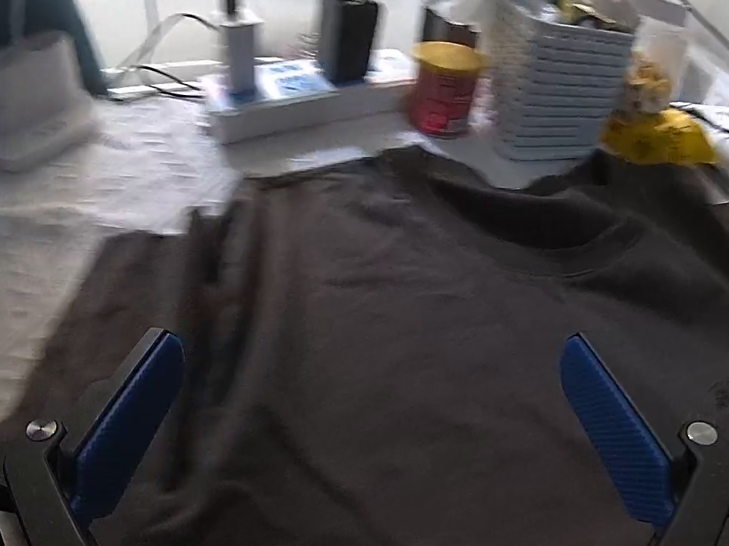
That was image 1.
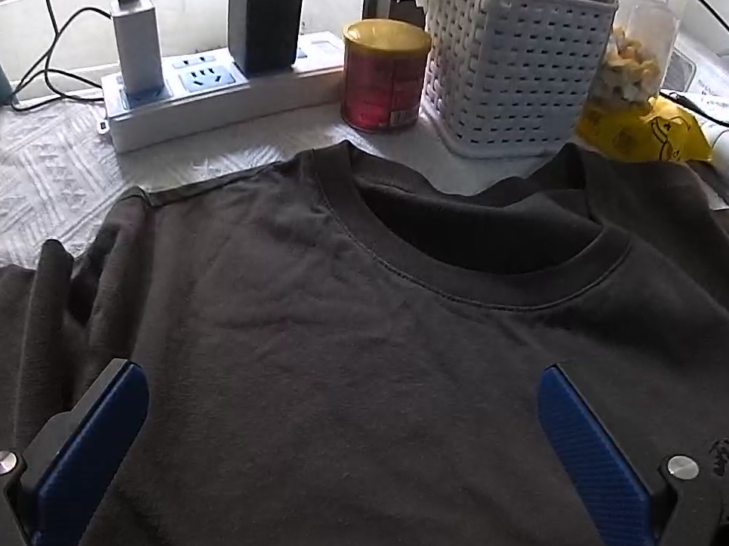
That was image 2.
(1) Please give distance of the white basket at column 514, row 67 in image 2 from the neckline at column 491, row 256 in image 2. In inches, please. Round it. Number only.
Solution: 4
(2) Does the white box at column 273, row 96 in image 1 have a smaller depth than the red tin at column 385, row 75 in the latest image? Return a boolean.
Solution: False
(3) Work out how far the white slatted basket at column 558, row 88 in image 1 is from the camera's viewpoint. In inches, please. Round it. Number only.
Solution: 12
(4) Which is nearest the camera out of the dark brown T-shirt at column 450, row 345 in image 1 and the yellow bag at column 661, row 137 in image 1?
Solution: dark brown T-shirt
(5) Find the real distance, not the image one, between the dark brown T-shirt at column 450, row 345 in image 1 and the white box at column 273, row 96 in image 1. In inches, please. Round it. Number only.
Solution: 9
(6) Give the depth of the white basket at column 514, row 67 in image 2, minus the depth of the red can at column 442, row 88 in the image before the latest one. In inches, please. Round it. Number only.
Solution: -3
